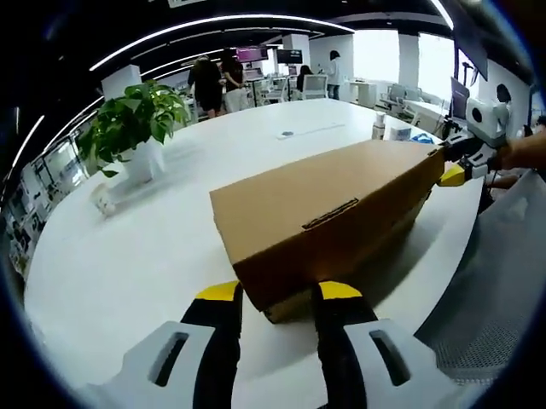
The additional distance from the camera to the spot at pixel 222,99, beyond the spot at pixel 306,187, is two hundred thirty-eight centimetres.
The Euclidean distance from the spot at pixel 263,290 to the spot at pixel 192,106 measures three hundred twenty-eight centimetres.
The distance between the lens and the spot at pixel 161,245 is twenty-seven centimetres.
The spot at pixel 391,80 sits three hundred forty centimetres from the camera.
